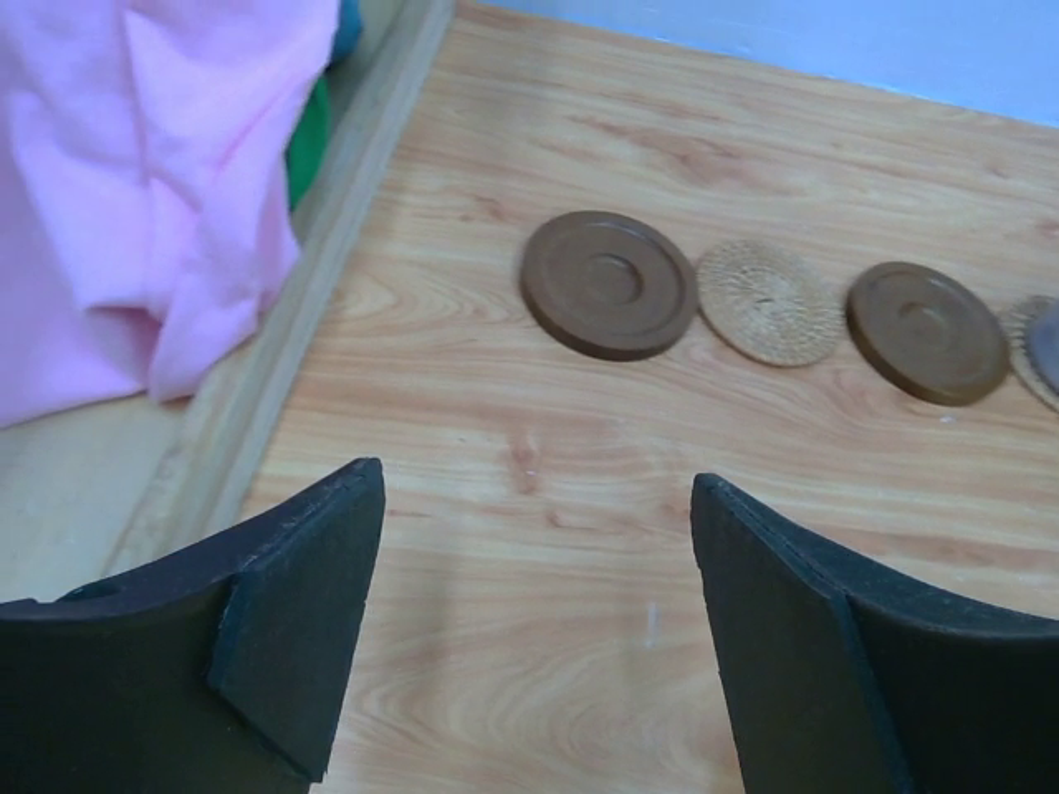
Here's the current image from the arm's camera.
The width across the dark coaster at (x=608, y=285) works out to 10.7cm.
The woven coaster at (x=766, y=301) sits 40.7cm from the camera.
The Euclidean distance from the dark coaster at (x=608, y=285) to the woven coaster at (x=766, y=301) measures 10.4cm.
